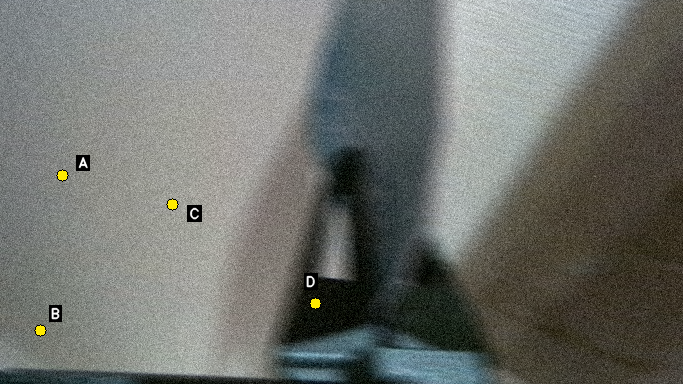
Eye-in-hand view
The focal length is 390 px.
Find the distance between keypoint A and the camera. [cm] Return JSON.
{"estimate_cm": 23.9}
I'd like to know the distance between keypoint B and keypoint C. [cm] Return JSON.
{"estimate_cm": 54.5}
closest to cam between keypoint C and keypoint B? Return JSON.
{"estimate": "keypoint C"}
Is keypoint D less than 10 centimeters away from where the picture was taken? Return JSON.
{"estimate": true}
